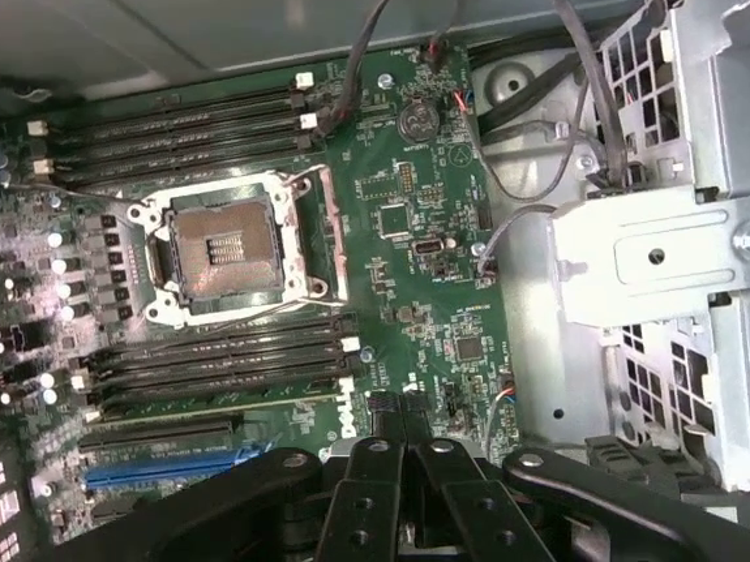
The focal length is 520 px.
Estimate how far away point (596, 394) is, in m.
0.290
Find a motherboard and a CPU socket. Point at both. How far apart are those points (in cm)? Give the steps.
Motherboard: at (198, 278), depth ≈ 28.1 cm
CPU socket: at (225, 254), depth ≈ 28.0 cm
Difference across the image ≈ 1.9 cm
Depth difference = 28.1 - 28.0 = 0.1 cm
Distance = √(difference across the image² + depth difference²) = √(1.9² + 0.1²) = 1.9 cm
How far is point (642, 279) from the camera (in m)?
0.191
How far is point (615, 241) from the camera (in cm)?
19.1
